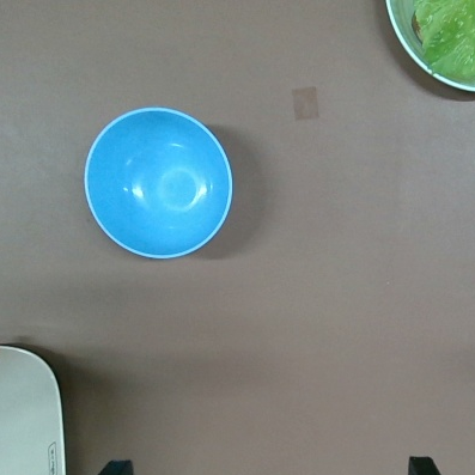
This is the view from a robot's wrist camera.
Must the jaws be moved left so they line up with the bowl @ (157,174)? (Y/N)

Y

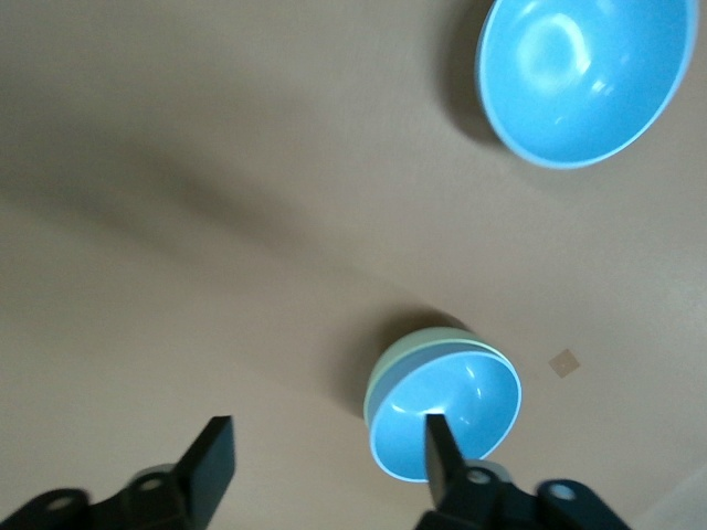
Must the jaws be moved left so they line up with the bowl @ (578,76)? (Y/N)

N

